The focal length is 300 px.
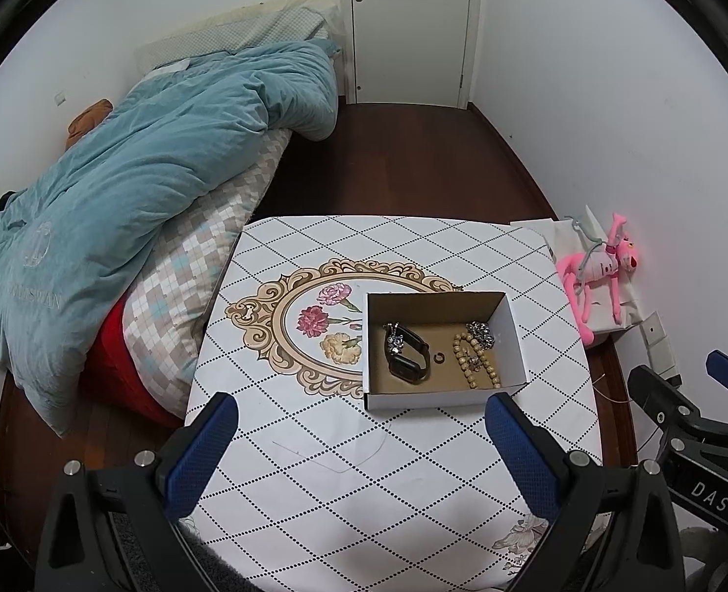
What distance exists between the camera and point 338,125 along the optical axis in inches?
67.57

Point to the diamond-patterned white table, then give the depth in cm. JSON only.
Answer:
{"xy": [405, 464], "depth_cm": 29.8}

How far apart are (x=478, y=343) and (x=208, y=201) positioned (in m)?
0.554

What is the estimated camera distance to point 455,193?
4.242 feet

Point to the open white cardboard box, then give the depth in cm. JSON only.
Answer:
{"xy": [511, 329], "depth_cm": 32.6}

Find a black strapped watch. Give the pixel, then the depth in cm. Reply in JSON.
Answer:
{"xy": [408, 359], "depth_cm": 33.4}

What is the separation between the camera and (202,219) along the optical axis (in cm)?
49.9

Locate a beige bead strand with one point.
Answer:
(458, 352)

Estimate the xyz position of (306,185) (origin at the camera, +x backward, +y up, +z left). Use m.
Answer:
(-1.326, 0.517, 0.266)

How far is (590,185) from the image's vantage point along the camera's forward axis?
81.3cm

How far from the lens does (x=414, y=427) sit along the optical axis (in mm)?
323

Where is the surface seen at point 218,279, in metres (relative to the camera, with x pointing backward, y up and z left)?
(-0.473, 0.030, 0.248)

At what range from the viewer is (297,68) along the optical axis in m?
0.976

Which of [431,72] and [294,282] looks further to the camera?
[431,72]

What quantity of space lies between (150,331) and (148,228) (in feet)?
0.539

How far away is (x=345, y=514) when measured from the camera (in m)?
0.265

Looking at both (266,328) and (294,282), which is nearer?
(266,328)

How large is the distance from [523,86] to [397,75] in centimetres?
101.0

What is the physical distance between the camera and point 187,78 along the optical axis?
1101 mm

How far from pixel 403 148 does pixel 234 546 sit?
1746mm

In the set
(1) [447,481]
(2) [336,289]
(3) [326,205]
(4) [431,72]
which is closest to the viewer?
(1) [447,481]
